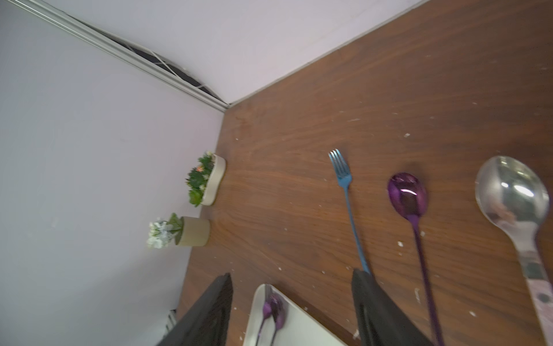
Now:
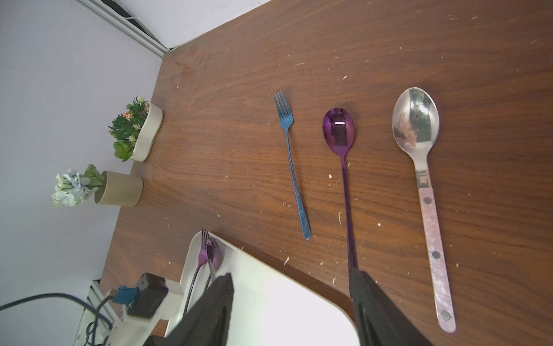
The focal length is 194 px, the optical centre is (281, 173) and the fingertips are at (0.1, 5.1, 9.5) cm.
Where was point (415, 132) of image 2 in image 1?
[512, 210]
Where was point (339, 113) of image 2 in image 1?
[409, 182]
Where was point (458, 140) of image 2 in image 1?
out of view
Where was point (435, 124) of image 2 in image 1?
[540, 203]
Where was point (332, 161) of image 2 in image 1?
[401, 227]
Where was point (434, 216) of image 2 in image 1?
out of view
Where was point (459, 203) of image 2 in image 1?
out of view
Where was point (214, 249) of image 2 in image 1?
[279, 307]
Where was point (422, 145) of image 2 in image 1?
[525, 224]
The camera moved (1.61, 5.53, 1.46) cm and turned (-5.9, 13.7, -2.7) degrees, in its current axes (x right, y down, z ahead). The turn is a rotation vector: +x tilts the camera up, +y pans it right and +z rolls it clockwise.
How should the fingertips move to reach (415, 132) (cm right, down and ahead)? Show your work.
In image 1: (512, 210)
Lens distortion: small, but non-square pixels can throw off triangulation
Depth by eye ≈ 19.1 cm
Right of the camera ≈ 13.2 cm
Down from the camera ≈ -3.8 cm
Offset = (right, down, depth) - fingertips = (13.2, -3.8, 19.1) - (0.1, 5.1, 9.5) = (13.1, -8.9, 9.6) cm
Between the fingers? no
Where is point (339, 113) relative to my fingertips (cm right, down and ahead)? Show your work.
In image 1: (409, 182)
Lens distortion: small, but non-square pixels can throw off triangulation
Depth by eye ≈ 23.4 cm
Right of the camera ≈ 7.0 cm
Down from the camera ≈ -6.8 cm
Offset = (right, down, depth) - fingertips = (7.0, -6.8, 23.4) - (0.1, 5.1, 9.5) = (6.9, -11.9, 13.9) cm
Between the fingers? no
